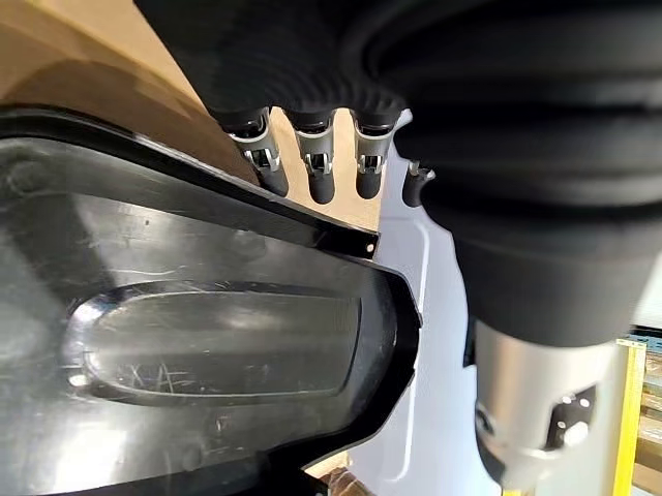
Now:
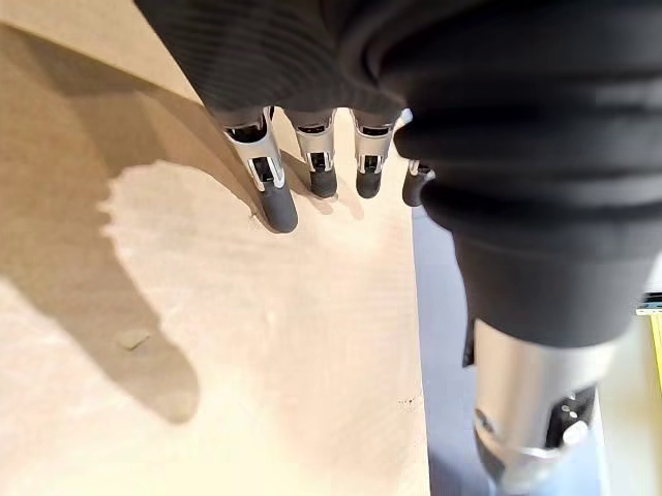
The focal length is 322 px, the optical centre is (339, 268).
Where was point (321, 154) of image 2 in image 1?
on the gripper
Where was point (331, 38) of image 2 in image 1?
on the gripper
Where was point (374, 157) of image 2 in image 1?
on the gripper
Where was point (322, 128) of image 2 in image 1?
on the gripper
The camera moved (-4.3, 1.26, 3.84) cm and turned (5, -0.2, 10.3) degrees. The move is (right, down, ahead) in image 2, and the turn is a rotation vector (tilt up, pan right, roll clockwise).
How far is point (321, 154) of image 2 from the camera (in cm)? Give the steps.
Same point in image 1: it moves with the camera, so can't triangulate
Depth ≈ 15.1 cm
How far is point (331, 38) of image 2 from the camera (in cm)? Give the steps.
Same point in image 1: it moves with the camera, so can't triangulate
Depth ≈ 6.0 cm
